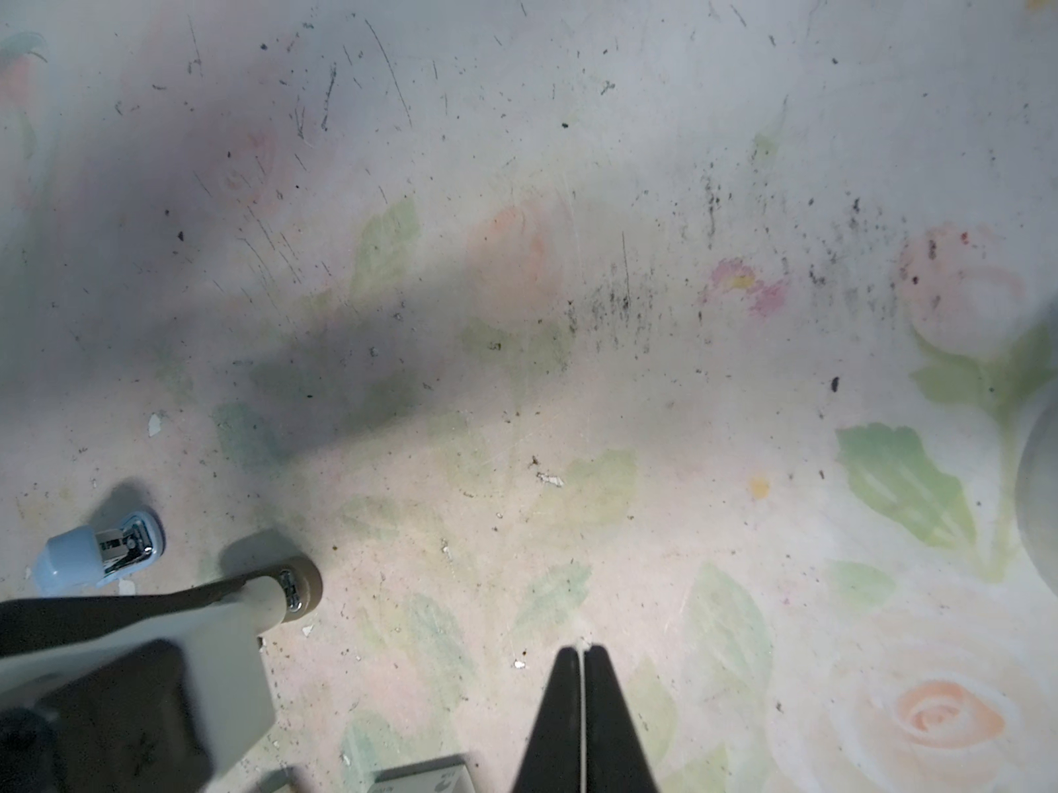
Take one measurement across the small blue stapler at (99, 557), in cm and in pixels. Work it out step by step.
True size ≈ 3.1 cm
Opposite edges: (86, 525), (109, 581)
Size in pixels = sqrt((109 - 86)^2 + (581 - 525)^2) = 61 px
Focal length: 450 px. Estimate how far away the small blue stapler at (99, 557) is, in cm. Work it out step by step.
Depth = focal length * true size / size in pixels = 450 * 3.1 / 61 = 22.9 cm
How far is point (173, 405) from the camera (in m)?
0.24
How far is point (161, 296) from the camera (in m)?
0.24
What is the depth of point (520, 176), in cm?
18.6
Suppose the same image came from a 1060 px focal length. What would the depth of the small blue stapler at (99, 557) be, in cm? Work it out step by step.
Depth = focal length * true size / size in pixels = 1060 * 3.1 / 61 = 53.9 cm
